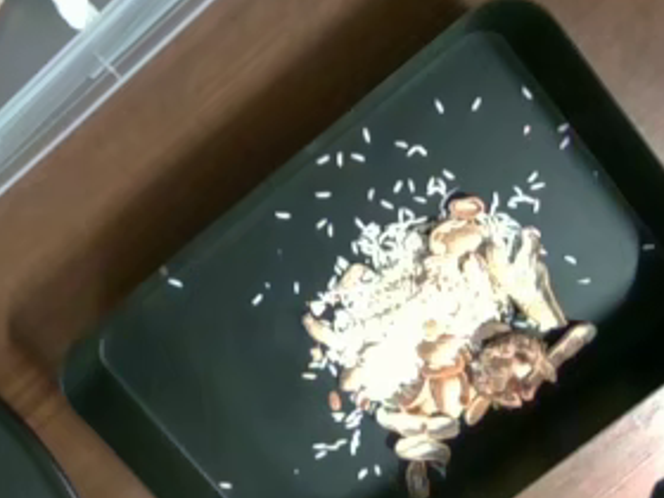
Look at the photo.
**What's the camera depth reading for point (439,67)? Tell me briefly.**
From where the picture was taken, point (439,67) is about 36.7 centimeters away.

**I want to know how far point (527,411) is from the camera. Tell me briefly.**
Measured from the camera, point (527,411) is 39.1 centimeters away.

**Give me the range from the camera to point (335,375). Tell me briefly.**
Point (335,375) appears at a camera distance of 38.8 centimeters.

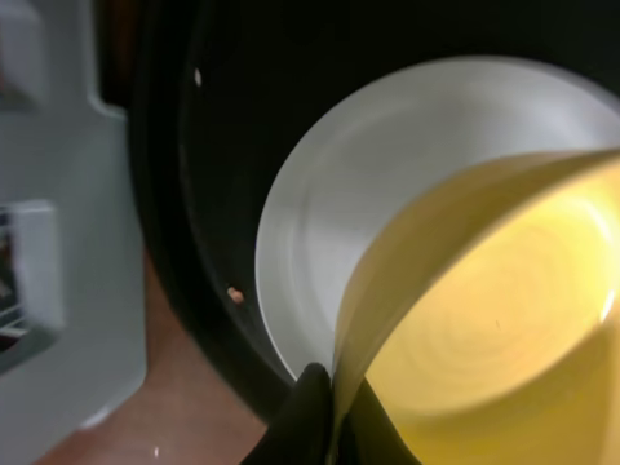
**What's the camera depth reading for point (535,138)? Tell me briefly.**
From where the picture was taken, point (535,138) is about 18.3 centimeters away.

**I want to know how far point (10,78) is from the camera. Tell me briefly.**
Measured from the camera, point (10,78) is 15.4 centimeters away.

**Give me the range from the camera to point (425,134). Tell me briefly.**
Point (425,134) appears at a camera distance of 19.3 centimeters.

